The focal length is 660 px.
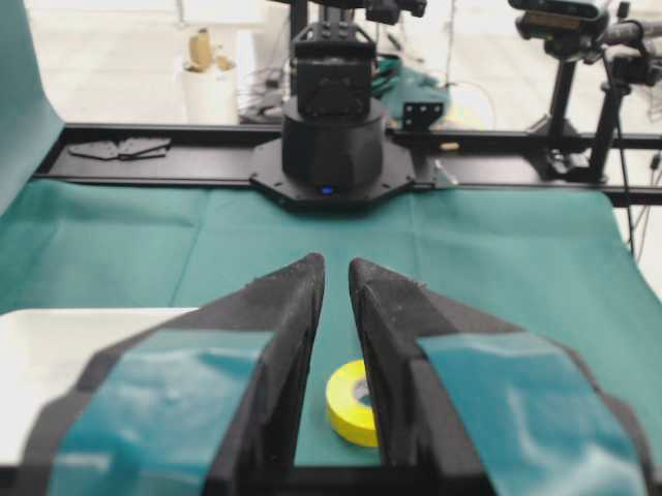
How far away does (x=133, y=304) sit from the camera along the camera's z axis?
2.033 ft

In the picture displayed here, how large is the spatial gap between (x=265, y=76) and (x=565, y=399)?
3456mm

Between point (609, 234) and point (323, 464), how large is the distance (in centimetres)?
46.5

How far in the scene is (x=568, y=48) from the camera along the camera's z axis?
2.047 ft

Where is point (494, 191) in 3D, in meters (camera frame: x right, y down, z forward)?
(0.221, -0.067, 0.833)

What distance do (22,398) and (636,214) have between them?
2.363 feet

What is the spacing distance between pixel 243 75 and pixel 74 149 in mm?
2559

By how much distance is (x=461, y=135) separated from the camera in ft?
3.144

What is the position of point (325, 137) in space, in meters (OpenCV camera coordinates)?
(0.006, -0.127, 0.789)

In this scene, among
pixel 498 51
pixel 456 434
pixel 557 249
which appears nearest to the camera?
pixel 456 434

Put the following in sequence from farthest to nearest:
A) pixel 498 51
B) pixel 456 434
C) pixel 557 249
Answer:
pixel 498 51 > pixel 557 249 > pixel 456 434

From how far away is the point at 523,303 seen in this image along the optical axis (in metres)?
0.628

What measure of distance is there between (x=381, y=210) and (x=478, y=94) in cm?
216.2

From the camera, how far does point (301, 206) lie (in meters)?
0.789

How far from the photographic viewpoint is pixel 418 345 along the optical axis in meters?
0.100

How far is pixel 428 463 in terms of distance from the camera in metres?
0.088

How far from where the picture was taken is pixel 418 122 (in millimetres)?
1000

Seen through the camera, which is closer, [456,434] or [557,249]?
[456,434]

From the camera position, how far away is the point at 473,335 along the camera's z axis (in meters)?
0.101

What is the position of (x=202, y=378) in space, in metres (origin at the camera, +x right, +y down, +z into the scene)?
(-0.016, 0.018, 0.090)

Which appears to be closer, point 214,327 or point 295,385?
point 214,327

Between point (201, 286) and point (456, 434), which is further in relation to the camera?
point (201, 286)

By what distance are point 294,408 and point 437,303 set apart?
3.8 cm
